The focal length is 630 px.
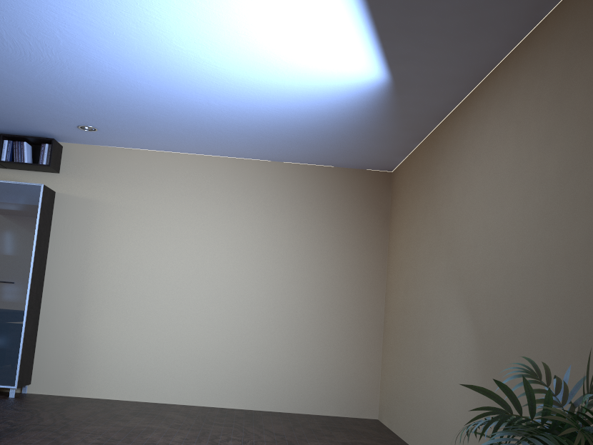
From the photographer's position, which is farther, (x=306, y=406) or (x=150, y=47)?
(x=306, y=406)

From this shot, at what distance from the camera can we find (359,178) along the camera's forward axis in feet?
26.1

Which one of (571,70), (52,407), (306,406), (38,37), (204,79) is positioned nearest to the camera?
(571,70)

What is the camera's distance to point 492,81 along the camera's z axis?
4.69 meters

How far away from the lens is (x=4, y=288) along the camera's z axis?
6995mm

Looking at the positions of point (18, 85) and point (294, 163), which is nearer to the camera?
point (18, 85)

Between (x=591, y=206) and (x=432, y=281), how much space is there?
2.71 meters

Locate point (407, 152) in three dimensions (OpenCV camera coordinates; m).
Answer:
(1.23, -0.77, 7.06)

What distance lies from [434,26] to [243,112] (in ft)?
7.98

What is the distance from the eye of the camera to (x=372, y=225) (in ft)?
25.8

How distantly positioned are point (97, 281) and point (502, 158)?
5.07 meters

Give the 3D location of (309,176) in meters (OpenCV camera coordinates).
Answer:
(0.16, -0.58, 7.91)

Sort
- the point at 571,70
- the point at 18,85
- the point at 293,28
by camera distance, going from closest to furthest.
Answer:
the point at 571,70 < the point at 293,28 < the point at 18,85

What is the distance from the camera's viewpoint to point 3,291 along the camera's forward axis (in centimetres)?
699

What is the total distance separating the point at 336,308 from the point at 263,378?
1204 mm

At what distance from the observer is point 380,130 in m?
6.34

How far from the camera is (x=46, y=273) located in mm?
7494

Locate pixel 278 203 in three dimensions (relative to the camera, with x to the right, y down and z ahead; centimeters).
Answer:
(-22, -24, 783)

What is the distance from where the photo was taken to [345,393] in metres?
7.55

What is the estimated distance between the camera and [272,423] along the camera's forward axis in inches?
260

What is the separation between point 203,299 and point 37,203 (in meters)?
2.20

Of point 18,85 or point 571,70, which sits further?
point 18,85

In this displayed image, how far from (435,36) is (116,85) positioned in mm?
2862
